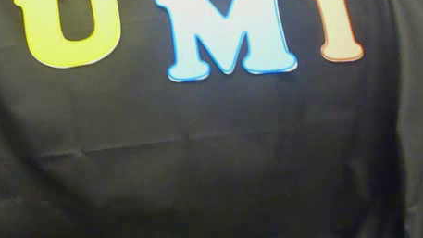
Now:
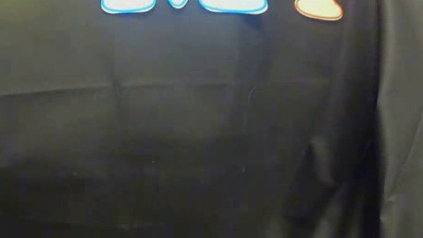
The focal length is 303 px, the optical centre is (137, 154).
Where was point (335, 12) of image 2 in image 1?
[356, 52]
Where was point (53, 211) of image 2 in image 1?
[141, 236]
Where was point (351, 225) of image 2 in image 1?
[384, 234]
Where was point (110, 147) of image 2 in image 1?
[185, 185]
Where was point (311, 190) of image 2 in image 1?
[351, 207]
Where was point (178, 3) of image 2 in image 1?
[227, 69]
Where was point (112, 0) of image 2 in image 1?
[176, 70]
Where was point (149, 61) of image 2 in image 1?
[210, 117]
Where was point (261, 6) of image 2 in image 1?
[292, 64]
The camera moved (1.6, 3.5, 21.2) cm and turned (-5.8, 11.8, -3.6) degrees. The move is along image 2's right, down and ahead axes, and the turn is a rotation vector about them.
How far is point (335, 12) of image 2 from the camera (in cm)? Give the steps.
Match in image 1: (356, 52)
Lens distortion: too large to triangulate
Depth ~ 62.6 cm
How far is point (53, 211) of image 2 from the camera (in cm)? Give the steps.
Match in image 1: (141, 236)
Lens distortion: too large to triangulate
Depth ~ 75.5 cm
